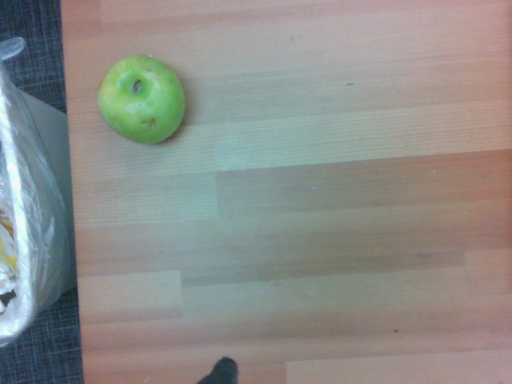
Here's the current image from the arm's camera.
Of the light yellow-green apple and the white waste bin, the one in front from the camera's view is the light yellow-green apple.
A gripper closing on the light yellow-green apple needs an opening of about 0.07 m.
